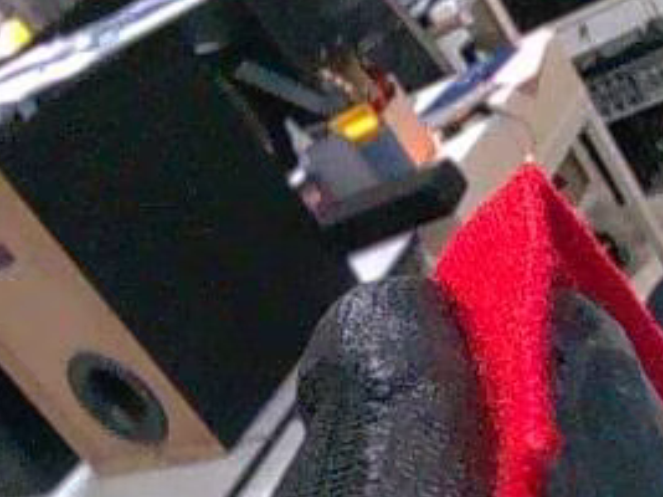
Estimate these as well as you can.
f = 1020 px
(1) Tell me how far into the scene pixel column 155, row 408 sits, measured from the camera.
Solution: It's roughly 35.8 in from the lens.
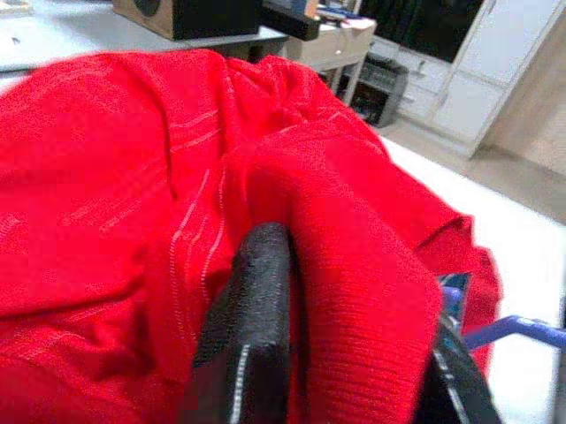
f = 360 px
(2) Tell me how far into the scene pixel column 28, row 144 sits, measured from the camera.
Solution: It's roughly 5.6 in from the lens.
